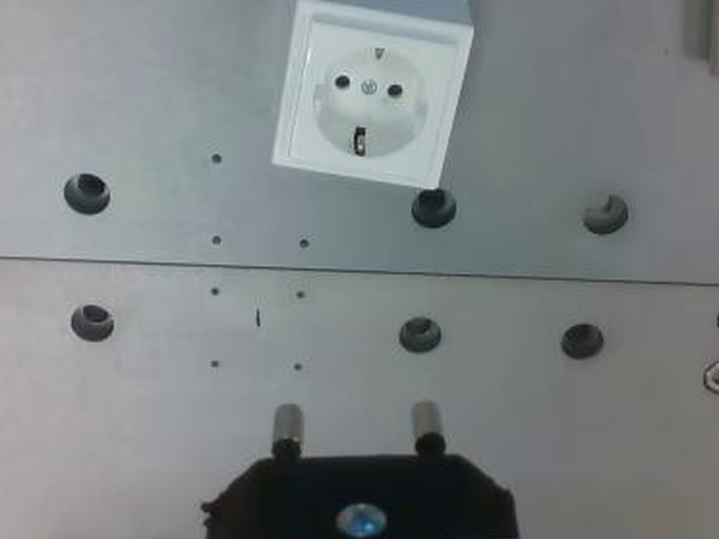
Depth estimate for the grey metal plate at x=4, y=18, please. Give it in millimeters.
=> 434 mm
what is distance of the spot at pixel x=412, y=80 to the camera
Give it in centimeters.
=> 40.8 cm
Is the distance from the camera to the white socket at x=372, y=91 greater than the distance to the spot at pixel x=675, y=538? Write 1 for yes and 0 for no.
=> 0
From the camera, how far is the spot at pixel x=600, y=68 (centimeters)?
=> 44.9 cm
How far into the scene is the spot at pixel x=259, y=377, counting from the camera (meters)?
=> 0.507 m
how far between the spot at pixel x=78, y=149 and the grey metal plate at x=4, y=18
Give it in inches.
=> 2.2 in
